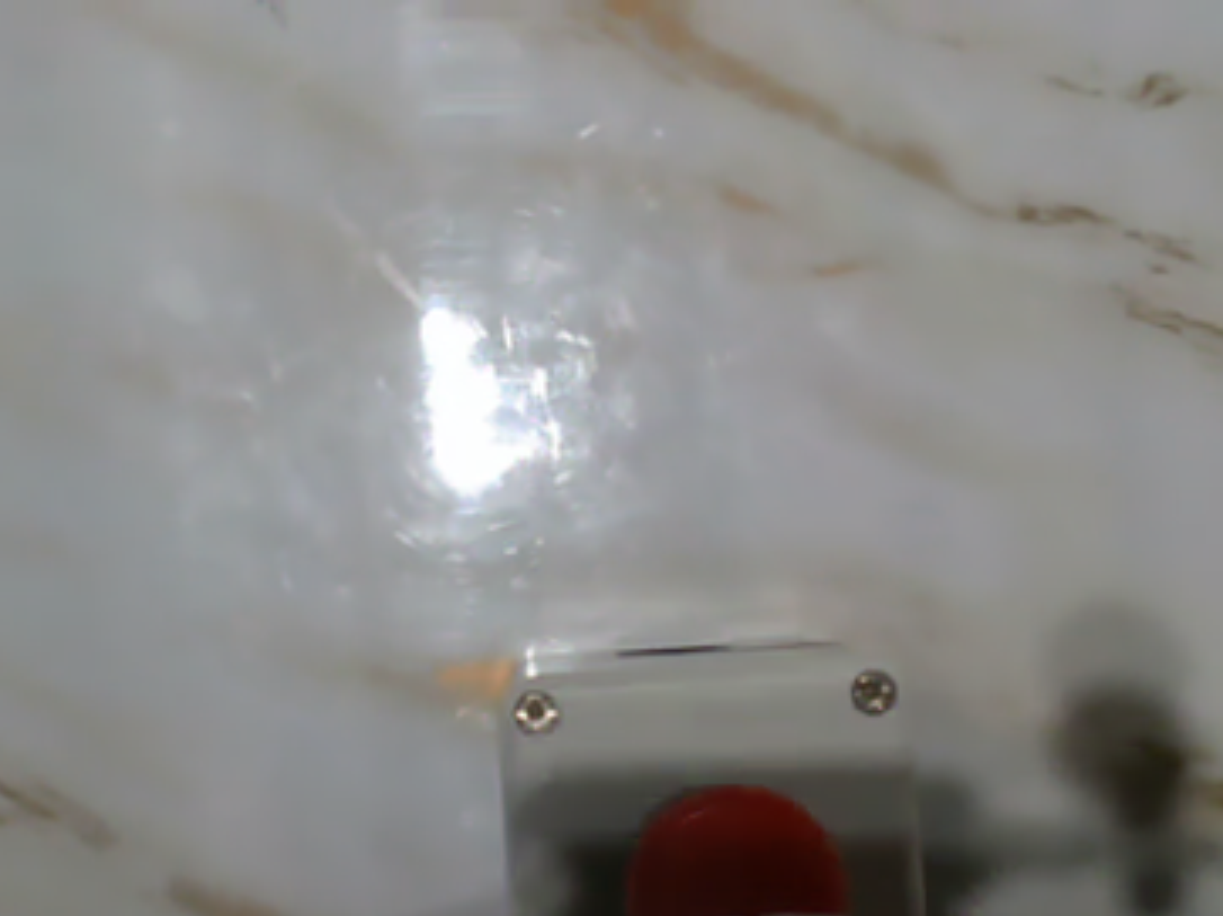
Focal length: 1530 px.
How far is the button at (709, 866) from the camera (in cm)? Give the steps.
Physical span: about 3.2 cm
Opposite edges: (627, 886), (828, 838)
Span in pixels = sqrt((828 - 627)^2 + (886 - 838)^2) = 207 px
Distance = focal length * physical span / span in pixels = 1530 * 3.2 / 207 = 23.7 cm
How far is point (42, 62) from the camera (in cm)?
33.1
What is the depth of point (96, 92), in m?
0.331
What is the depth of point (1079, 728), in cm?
33.3
